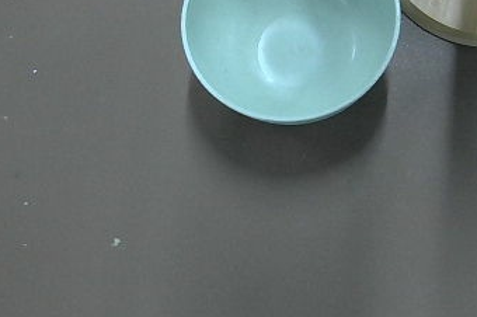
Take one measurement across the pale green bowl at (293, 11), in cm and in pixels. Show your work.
Real size ~ 13.2 cm
Opposite edges: (181, 21), (399, 21)
Size in the image = 399 - 181 = 218 px
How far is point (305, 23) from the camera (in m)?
0.439
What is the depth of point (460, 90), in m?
0.432
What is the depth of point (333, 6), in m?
0.434
